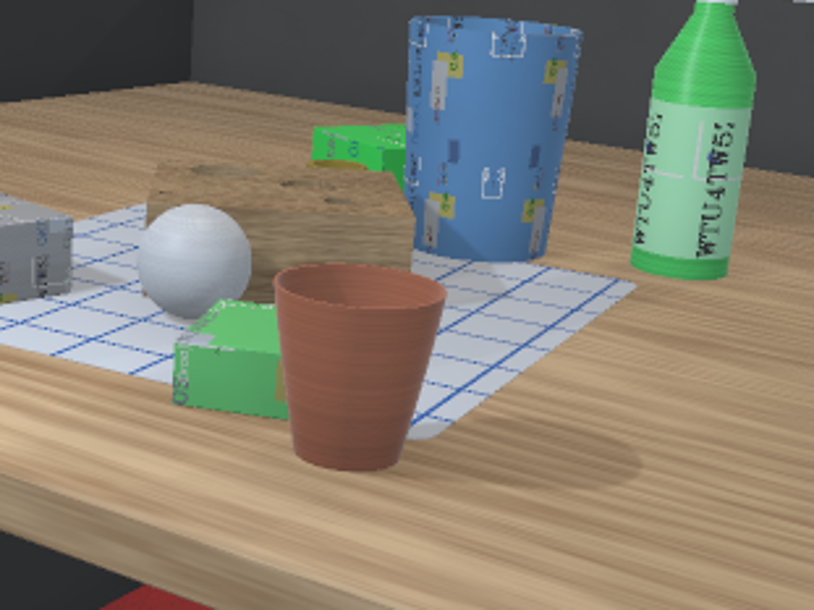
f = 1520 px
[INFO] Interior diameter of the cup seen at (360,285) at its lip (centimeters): 7.4
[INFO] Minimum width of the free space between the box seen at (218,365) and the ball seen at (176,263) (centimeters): 4.5
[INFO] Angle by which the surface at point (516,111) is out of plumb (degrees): 3
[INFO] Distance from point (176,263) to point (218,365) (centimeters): 13.3
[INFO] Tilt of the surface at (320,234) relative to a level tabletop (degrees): 90
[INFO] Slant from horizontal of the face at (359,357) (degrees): 80
